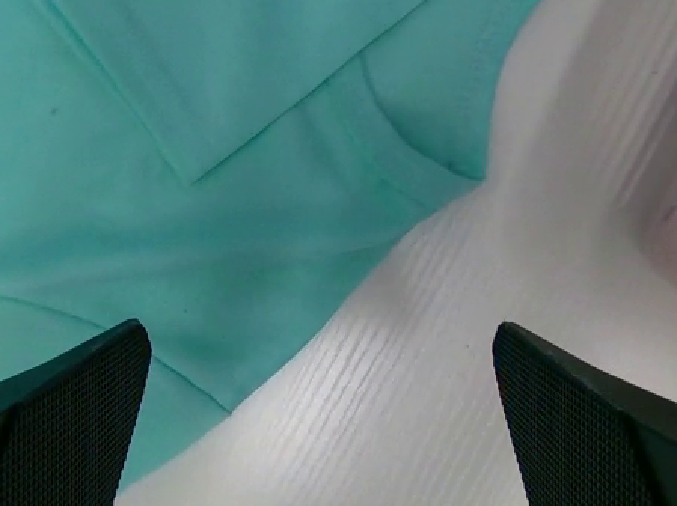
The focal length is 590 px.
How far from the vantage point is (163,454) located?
0.23m

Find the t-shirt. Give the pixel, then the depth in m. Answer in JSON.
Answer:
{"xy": [70, 131], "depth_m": 0.214}

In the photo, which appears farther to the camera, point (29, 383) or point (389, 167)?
point (389, 167)

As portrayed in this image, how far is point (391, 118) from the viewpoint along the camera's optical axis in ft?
0.72

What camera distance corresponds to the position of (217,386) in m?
0.23

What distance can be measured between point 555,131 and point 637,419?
165 millimetres

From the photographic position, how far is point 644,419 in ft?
0.28

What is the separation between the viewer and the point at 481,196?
23.1 centimetres

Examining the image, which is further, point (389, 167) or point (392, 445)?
point (392, 445)

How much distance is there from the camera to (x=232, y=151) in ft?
0.71

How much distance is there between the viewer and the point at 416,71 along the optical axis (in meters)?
0.22

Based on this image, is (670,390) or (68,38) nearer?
(68,38)

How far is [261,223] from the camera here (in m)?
0.22

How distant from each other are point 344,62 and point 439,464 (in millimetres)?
166

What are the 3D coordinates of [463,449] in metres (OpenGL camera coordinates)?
(0.052, -0.082, -0.245)

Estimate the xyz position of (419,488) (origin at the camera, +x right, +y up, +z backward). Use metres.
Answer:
(0.034, -0.099, -0.246)

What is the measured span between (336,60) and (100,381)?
0.476 ft

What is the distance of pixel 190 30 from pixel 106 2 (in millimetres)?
31
